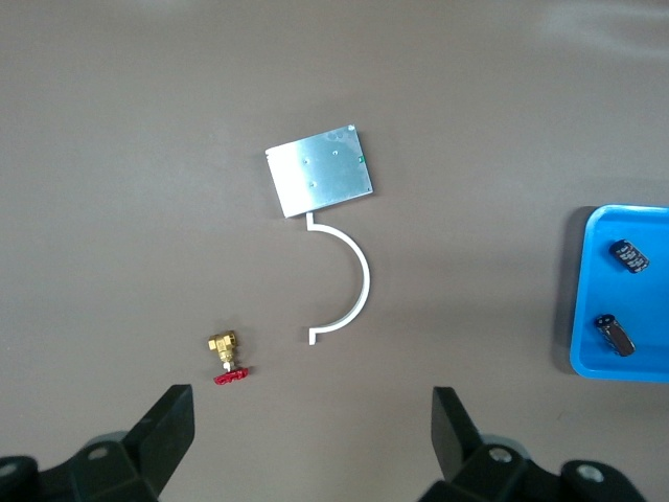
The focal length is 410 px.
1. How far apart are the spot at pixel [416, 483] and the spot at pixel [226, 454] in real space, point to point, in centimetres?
31
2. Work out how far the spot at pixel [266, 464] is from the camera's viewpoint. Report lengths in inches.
26
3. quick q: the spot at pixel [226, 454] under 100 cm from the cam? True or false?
True.
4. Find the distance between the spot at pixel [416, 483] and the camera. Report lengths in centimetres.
66
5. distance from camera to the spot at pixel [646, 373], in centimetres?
61
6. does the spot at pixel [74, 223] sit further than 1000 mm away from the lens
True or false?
False.
